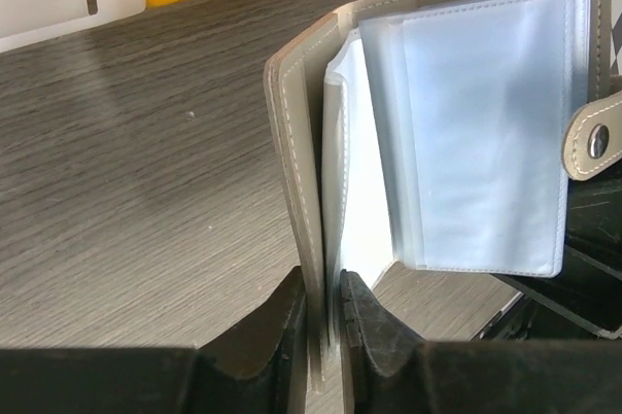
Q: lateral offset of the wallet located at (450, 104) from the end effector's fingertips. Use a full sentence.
The left-right offset of the wallet with respect to the end effector is 41 mm right.

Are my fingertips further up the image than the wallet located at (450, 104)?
No.

